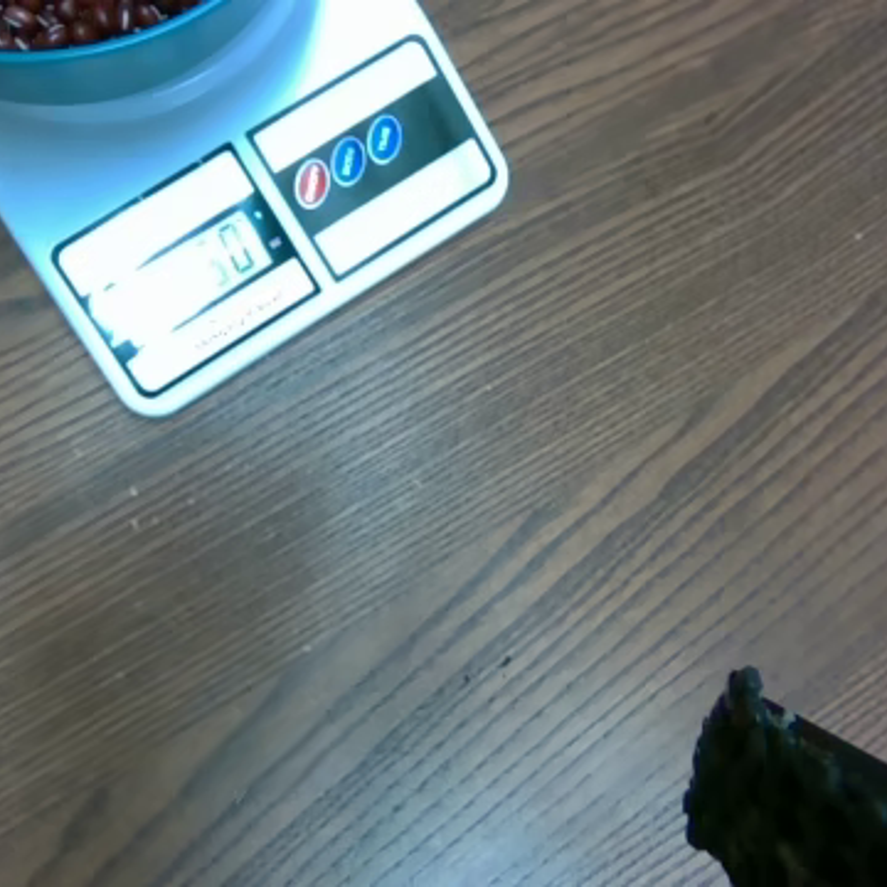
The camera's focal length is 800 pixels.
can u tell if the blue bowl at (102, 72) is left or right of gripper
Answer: left
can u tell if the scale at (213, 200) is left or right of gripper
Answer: left
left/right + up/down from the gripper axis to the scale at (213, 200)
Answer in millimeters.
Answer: left 38 mm; up 30 mm
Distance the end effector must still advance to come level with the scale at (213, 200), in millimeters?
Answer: 195 mm
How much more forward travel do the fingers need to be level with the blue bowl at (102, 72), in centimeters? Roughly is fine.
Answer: 15 cm
